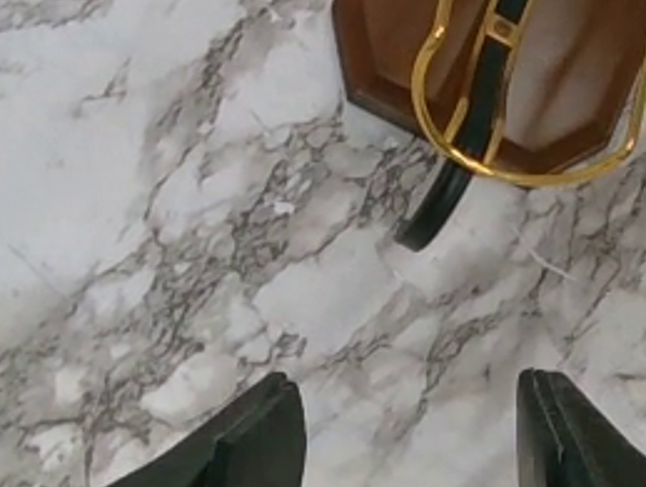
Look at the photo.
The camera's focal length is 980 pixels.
What distance is pixel <537, 283> from the camera at? Give it in inches. Answer: 16.9
Where along the depth axis is pixel <243, 270>, counting from the camera? Give it in inches. Answer: 16.4
What's the range from the camera to pixel <617, 358>? Give it in inches. Answer: 16.7
Camera distance of pixel <430, 151>? Give it in inches. Answer: 17.1
Looking at this photo, what's the depth of pixel <532, 166>? Give it in inches. Answer: 16.8
What depth does the camera see pixel <574, 298> at? Give it in inches. Answer: 16.9
Give the depth of pixel <567, 288> relative to the camera. Give it in inches. Answer: 16.9
